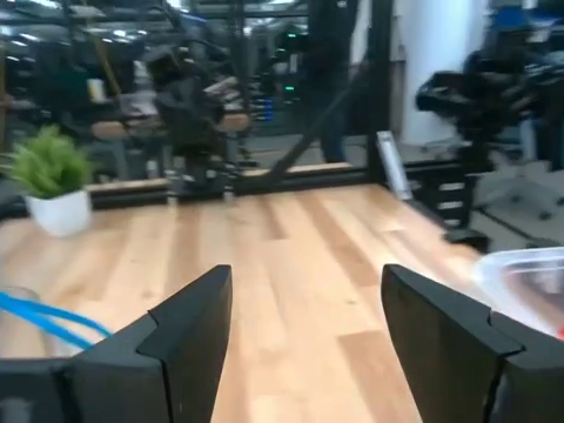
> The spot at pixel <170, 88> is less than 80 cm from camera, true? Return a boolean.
true
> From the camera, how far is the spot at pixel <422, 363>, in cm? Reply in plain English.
8.4 cm or so.
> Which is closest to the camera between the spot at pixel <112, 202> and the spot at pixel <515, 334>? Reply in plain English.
The spot at pixel <515, 334> is in front.
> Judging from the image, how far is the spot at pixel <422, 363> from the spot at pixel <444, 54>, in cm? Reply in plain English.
459.8 cm
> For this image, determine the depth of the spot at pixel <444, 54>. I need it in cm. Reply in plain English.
Estimated at 401.7 cm.
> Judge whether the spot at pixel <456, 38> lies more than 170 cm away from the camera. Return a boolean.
true
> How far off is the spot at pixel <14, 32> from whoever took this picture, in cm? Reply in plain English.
The spot at pixel <14, 32> sits about 408.9 cm away.
